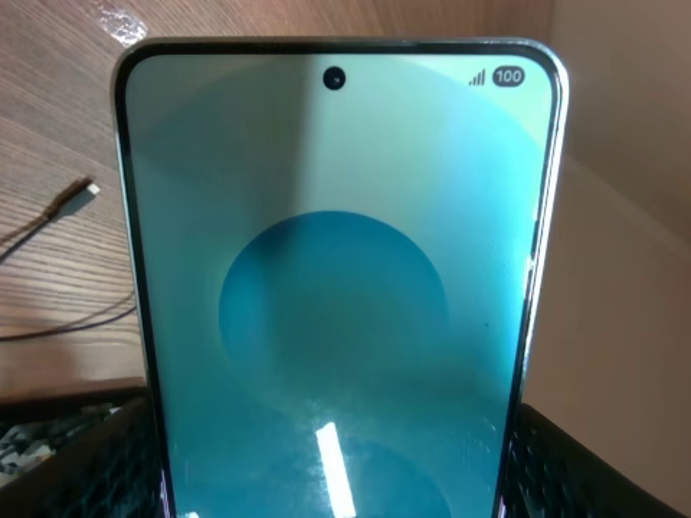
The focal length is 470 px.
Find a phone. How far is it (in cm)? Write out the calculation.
Pixel: (339, 163)
Endpoints: (136, 278), (540, 278)
Size in the image = 540 - 136 = 404 px
Actual size ≈ 7.1 cm
Distance from the camera = focal length × actual size / size in the image = 470 × 7.1 / 404 = 8.3 cm
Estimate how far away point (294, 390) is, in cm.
9.0
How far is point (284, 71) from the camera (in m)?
0.07
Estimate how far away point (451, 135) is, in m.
0.07
